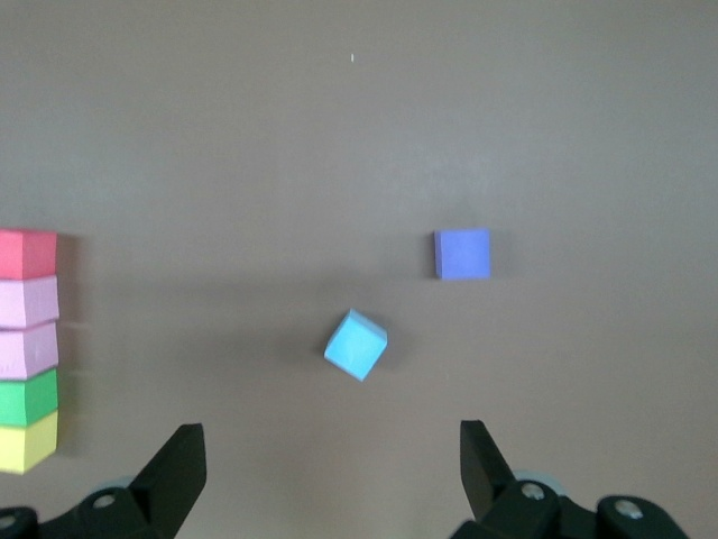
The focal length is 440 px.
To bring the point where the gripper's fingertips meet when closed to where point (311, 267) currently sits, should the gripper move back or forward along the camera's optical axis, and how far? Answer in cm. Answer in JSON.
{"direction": "forward", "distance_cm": 43.8}

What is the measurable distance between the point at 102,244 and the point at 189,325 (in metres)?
0.165

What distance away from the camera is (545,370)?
60.9 cm

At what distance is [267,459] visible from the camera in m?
0.634

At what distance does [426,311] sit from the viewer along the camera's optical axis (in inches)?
23.80

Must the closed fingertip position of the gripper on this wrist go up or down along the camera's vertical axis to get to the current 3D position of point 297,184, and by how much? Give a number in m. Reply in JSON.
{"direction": "up", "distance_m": 0.177}

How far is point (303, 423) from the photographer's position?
0.627 meters

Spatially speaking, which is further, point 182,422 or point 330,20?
point 182,422

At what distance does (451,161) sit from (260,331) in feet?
1.156

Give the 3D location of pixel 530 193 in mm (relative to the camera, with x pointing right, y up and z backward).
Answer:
(227, 105, -583)

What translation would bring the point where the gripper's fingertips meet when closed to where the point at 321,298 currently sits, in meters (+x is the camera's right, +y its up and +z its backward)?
(-0.045, 0.022, -0.442)

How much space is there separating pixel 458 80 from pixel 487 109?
54 millimetres

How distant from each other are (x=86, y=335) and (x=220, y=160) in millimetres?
320

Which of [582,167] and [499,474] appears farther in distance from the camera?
[582,167]

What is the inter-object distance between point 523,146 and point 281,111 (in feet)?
1.072

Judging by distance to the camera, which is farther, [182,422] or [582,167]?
[182,422]

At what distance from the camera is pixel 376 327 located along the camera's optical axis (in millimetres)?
597

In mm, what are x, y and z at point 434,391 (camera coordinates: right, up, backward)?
(104, -171, -617)

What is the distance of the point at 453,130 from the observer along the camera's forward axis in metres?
0.577

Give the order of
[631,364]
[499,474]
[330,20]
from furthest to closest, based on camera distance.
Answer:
[631,364], [330,20], [499,474]

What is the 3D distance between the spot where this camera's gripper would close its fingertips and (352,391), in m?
0.469

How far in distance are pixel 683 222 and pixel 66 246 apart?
85.2 centimetres

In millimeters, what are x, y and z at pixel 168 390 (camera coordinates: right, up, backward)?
(-280, -172, -626)

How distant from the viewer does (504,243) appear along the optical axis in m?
0.591

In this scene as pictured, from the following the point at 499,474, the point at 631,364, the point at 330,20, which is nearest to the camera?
the point at 499,474

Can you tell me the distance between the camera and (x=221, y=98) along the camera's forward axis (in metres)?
0.579

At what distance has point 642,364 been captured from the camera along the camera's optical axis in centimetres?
60.4
